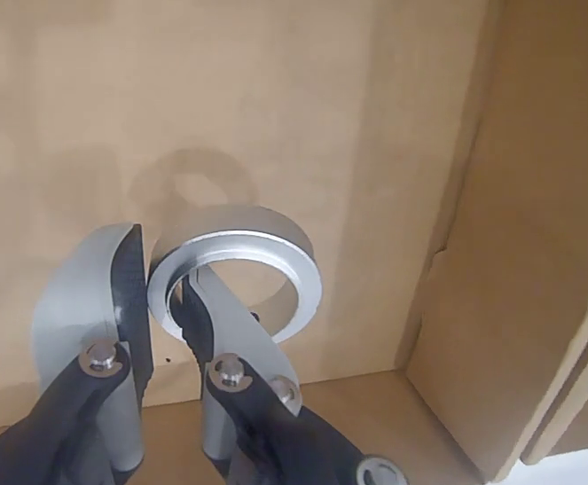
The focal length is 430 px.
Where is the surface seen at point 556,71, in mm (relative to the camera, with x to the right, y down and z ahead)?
(77, -51, 149)

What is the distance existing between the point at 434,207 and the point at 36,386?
0.191 metres

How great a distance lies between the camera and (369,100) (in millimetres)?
166

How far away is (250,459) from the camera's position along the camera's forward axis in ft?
0.264

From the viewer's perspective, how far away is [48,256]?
14.6 cm

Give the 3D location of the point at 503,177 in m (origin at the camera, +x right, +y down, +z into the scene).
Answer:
(0.071, -0.022, 0.172)

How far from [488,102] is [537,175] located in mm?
33

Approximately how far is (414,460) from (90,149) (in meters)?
0.187

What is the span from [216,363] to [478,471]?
158mm

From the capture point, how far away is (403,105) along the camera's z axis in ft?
0.563

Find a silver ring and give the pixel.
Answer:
(304, 279)

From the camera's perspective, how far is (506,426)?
18.1 centimetres

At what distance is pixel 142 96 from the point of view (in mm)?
135

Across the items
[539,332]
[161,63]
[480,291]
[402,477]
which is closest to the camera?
[402,477]

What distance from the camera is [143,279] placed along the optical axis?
0.121 m

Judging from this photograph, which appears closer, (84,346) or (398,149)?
(84,346)

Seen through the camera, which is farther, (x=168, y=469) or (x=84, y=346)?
(x=168, y=469)

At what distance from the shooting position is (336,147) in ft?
0.557
